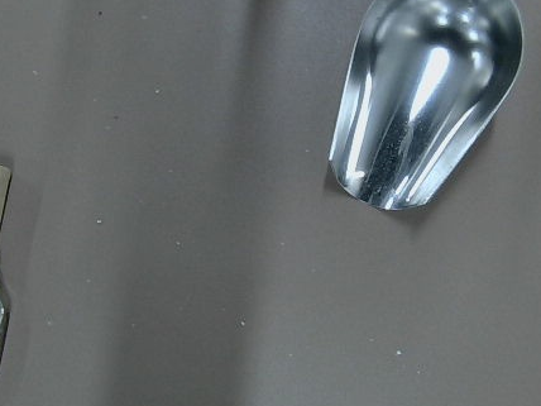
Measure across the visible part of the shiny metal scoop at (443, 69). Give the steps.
True size: about 9.6 cm
Opposite edges: (356, 40), (509, 91)
Apparent size = sqrt((509 - 356)^2 + (91 - 40)^2) = 161 px
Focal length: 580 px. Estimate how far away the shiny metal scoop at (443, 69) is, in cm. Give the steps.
Depth = focal length * true size / apparent size = 580 * 9.6 / 161 = 34.6 cm
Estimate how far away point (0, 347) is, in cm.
38.8
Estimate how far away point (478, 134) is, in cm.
35.3
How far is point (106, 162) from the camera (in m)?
0.393
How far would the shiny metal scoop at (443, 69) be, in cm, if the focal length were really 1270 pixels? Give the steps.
Depth = focal length * true size / apparent size = 1270 * 9.6 / 161 = 75.7 cm
